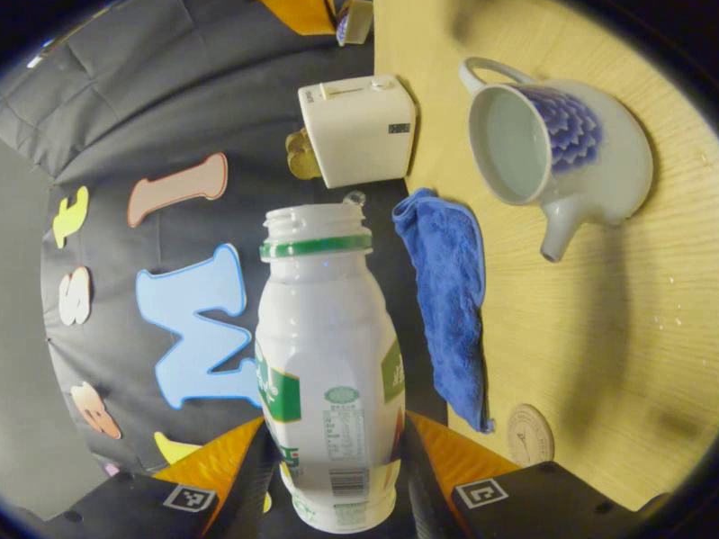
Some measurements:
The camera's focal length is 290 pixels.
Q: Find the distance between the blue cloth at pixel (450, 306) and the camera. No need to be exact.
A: 37 cm
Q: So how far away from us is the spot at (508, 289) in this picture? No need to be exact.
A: 27 cm
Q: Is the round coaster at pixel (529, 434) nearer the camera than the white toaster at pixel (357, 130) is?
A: Yes
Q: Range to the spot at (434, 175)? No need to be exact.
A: 41 cm
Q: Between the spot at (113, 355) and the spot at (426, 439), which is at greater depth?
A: The spot at (113, 355)
